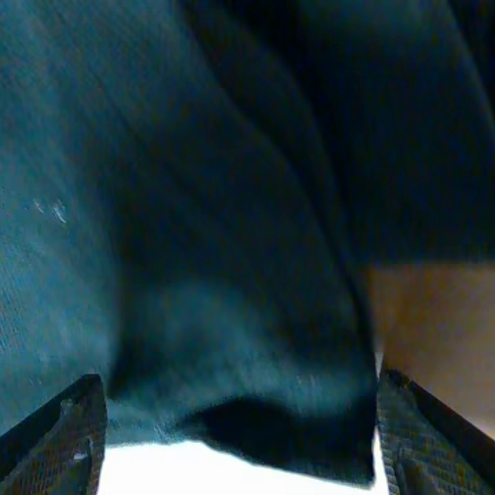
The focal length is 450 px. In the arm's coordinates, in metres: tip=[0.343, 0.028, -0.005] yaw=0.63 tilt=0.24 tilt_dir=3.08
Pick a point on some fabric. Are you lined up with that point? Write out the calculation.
Fabric: at (114, 178)
Going straight down, the gripper lands at: (243, 390)
Offset right in the picture ≈ -0.027 m
Offset up in the picture ≈ 0.047 m
Picture right, in the arm's axes = (cos(yaw), sin(yaw)) = (cos(0.63), sin(0.63)) = (0.808, 0.589)
Picture up, in the arm's axes = (-sin(yaw), cos(yaw)) = (-0.589, 0.808)
Move = offset right × picture right + offset up × picture up = -0.027 × (0.808, 0.589) + 0.047 × (-0.589, 0.808) = (-0.049, 0.022) m
Goal = tip + move = (0.343, 0.028) + (-0.049, 0.022) = (0.294, 0.050) m
Length of the move = √((-0.049)² + 0.022²) = 0.054 m
Lined up (within 0.02 m)? 0.054 ≥ 0.02, so no
